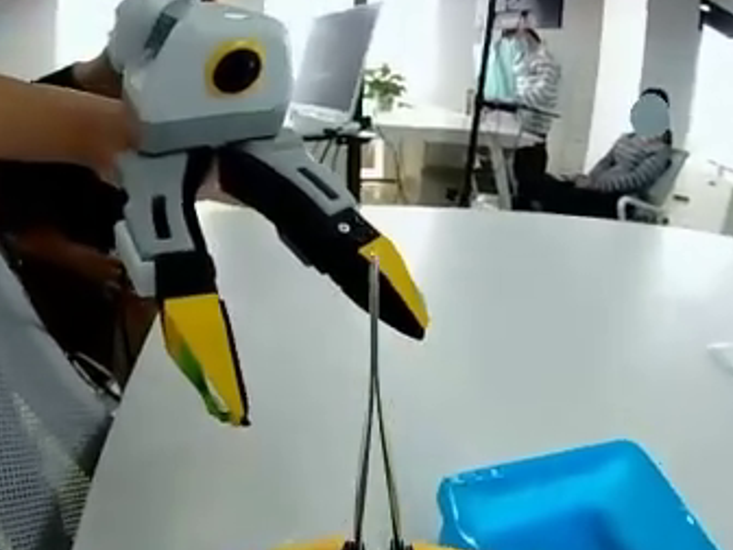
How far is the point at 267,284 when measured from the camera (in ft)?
1.58

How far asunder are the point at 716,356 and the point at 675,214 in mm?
3313

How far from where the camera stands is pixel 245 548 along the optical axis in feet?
0.66

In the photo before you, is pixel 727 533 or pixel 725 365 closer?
pixel 727 533

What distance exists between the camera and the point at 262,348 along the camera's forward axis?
0.37 meters

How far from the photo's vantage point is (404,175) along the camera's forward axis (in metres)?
3.18

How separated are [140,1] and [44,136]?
104 millimetres

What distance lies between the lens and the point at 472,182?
2.27m

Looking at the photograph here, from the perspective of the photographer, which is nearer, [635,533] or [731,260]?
[635,533]

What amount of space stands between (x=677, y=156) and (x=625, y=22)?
2384mm

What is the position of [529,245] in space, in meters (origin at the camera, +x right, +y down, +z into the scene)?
(0.236, -0.047, 0.646)

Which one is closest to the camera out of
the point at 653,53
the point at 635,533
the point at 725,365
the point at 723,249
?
the point at 635,533

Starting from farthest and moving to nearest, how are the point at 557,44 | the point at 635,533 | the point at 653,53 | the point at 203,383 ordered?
the point at 557,44 → the point at 653,53 → the point at 635,533 → the point at 203,383

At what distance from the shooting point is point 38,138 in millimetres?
208

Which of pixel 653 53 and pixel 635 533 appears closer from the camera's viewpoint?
pixel 635 533

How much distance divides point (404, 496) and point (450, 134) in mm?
2129

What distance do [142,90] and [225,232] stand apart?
1.551 ft

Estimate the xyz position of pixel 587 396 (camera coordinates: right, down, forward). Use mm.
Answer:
(177, 93, 329)

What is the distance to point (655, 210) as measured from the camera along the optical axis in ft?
6.32

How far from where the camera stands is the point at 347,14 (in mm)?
823

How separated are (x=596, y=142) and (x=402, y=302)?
14.954 ft

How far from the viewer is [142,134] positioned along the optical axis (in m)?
0.18

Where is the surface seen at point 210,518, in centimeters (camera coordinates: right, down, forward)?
(-8.7, 13.0, 21.7)
